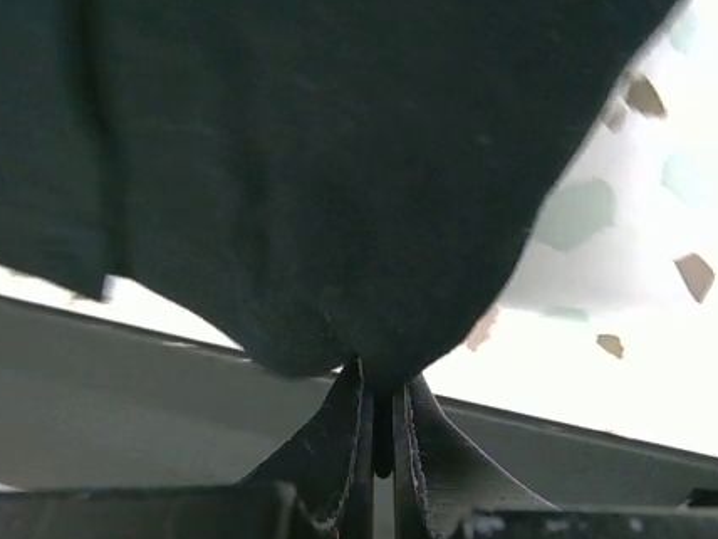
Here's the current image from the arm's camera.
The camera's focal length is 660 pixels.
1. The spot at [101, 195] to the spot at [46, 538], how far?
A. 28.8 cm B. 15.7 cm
B
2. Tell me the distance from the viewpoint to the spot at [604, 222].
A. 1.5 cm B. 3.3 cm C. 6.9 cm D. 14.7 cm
D
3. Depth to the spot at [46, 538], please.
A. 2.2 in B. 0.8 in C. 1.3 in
C
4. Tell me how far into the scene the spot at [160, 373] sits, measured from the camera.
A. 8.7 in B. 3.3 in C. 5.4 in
A
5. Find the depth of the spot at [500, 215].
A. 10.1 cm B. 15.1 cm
B
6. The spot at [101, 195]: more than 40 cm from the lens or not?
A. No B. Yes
A
